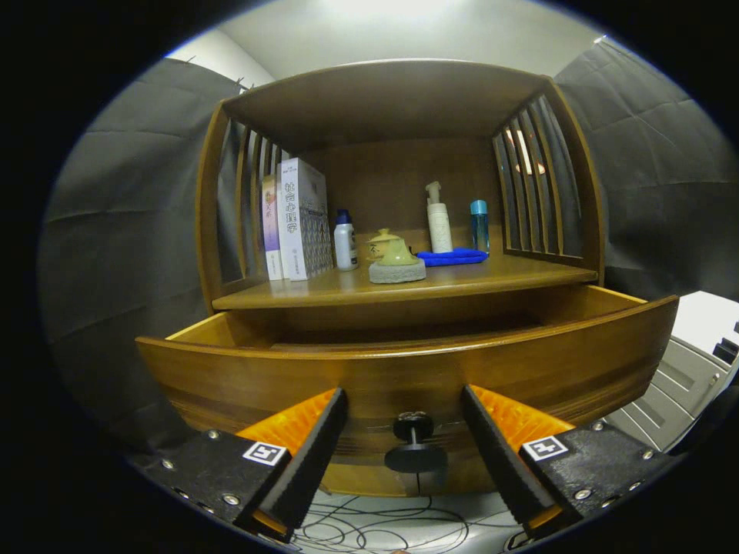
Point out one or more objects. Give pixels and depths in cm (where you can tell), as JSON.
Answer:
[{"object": "pulled-out wooden drawer", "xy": [269, 378], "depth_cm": 14.3}, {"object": "knob", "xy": [412, 425]}]

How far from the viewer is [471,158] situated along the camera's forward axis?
53.3 cm

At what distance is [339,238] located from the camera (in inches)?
18.83

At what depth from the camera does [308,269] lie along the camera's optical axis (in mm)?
433

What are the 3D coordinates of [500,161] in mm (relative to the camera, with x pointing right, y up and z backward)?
(306, 327, -490)

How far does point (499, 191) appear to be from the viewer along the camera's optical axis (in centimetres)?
52.4

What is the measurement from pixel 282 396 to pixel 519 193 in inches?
21.72

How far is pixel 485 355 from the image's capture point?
12.6cm

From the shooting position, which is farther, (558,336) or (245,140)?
(245,140)

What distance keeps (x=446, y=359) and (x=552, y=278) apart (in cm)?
21.6

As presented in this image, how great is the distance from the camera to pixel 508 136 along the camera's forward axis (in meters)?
0.409

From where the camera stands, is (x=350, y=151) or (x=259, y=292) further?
(x=350, y=151)

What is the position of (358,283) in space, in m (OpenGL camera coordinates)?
(-0.015, -0.010, -0.338)

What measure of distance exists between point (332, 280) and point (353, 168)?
372 mm

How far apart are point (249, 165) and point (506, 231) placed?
0.590m

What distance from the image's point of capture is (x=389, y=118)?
17.08 inches

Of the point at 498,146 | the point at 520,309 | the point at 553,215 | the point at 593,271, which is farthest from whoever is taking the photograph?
the point at 498,146

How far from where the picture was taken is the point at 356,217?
1.982 ft
